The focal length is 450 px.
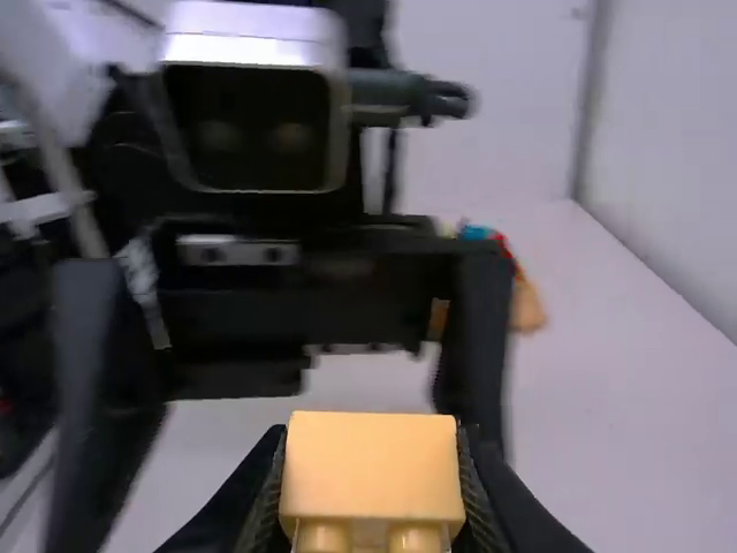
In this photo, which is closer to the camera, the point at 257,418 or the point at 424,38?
the point at 257,418

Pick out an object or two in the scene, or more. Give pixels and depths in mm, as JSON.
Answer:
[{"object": "yellow block", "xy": [371, 466], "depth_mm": 80}]

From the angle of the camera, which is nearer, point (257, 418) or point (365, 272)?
point (365, 272)

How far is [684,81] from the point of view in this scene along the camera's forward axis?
0.513m

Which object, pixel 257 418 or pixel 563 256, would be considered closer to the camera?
pixel 257 418

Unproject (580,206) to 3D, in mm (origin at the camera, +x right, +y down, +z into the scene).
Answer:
(369, -131, 787)

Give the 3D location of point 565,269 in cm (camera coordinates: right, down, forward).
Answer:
(26.0, -1.7, 59.6)

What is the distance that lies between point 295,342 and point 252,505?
9.9cm

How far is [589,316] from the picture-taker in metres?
0.509

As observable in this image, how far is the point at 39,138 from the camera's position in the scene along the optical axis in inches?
8.55

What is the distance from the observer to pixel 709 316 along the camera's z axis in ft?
1.674

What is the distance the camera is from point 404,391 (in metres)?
0.443

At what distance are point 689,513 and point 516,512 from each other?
35.1 centimetres

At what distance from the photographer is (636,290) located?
0.540 m

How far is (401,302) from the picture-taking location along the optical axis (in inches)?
5.90

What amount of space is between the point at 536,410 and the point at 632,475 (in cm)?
8.7

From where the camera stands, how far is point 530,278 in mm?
587

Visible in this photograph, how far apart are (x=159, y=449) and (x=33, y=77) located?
0.329 meters
